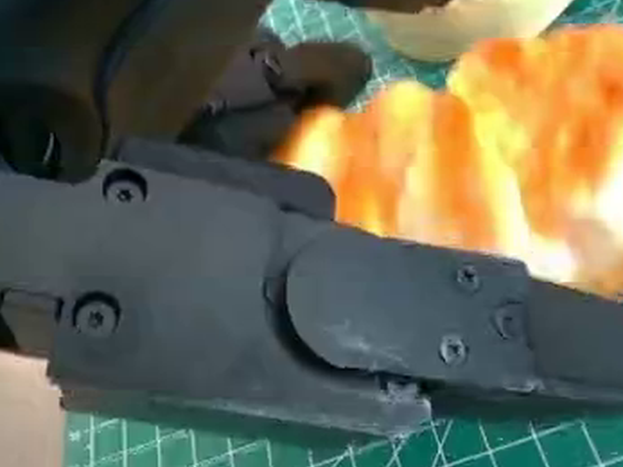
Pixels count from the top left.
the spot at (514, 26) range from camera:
20.3 centimetres
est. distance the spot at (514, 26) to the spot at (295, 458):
13.4 centimetres
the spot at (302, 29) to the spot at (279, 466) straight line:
16.6 centimetres
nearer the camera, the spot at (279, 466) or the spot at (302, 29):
the spot at (279, 466)
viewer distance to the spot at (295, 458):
16.1 centimetres
